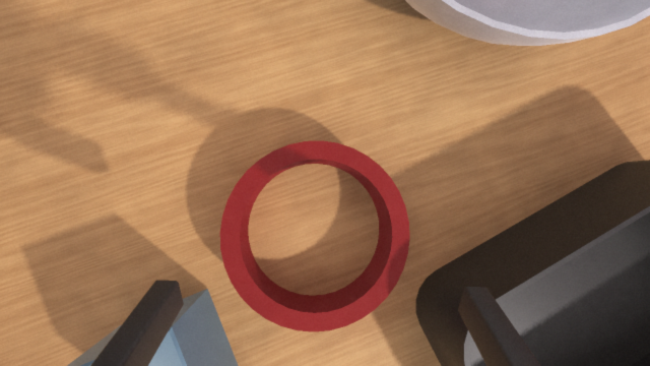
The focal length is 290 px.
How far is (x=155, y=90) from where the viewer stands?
16.0 cm

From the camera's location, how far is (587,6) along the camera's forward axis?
15.5 centimetres

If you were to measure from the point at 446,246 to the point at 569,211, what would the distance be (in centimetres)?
6.8

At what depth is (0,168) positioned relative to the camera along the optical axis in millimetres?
151

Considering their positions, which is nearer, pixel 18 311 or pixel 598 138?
pixel 18 311

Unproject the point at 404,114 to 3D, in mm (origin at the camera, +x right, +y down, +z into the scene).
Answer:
(48, -41, 173)

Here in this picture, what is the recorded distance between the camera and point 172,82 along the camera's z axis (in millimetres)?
161

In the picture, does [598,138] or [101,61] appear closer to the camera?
[101,61]

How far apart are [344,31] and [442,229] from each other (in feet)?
0.435

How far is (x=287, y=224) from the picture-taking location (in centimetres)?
16.5

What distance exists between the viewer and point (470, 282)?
14.3cm

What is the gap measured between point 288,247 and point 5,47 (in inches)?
7.35

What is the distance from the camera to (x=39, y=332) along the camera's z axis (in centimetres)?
15.1

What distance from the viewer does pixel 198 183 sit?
0.161 meters

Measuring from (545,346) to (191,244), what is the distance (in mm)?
219

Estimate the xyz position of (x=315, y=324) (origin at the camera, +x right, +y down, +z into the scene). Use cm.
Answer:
(-0.5, 7.0, 14.1)
